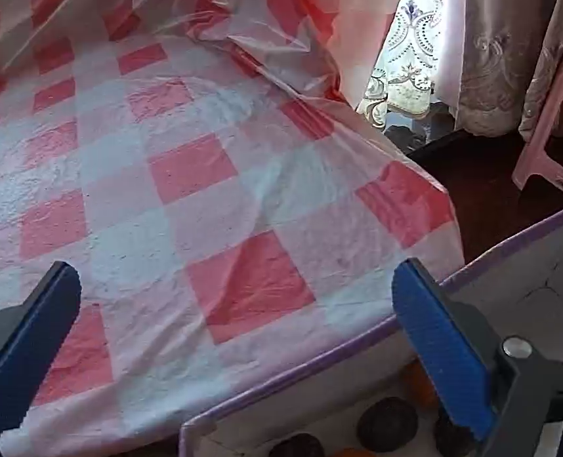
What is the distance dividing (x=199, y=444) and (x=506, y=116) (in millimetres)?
1143

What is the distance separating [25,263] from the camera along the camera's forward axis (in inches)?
9.52

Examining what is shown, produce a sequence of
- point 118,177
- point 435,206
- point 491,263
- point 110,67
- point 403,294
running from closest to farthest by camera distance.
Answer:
point 403,294 → point 491,263 → point 435,206 → point 118,177 → point 110,67

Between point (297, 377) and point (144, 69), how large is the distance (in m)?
0.359

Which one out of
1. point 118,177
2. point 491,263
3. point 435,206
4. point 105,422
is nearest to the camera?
point 105,422

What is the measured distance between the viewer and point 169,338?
20.2cm

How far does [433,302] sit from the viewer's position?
96 millimetres

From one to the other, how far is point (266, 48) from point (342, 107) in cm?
8.3

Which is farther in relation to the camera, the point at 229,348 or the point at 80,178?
the point at 80,178

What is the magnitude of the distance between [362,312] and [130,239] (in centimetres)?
14.9

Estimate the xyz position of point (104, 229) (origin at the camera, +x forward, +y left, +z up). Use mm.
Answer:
(255, 118, -3)

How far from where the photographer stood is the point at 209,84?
354mm

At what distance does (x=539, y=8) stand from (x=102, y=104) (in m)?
0.954

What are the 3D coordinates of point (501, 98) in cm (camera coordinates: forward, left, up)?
(95.3, -61.6, 32.6)

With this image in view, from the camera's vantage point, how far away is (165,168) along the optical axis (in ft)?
0.942

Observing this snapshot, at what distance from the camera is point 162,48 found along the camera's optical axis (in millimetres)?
425

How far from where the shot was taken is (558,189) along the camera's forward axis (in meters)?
0.999

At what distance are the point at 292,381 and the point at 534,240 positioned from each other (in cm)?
16.2

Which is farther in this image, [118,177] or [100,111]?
[100,111]

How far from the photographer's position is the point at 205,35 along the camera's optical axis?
39.1 cm

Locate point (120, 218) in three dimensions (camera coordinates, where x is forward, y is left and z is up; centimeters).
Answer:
(26.1, 10.9, 0.5)

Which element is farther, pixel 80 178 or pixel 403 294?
pixel 80 178

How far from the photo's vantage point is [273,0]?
0.292m
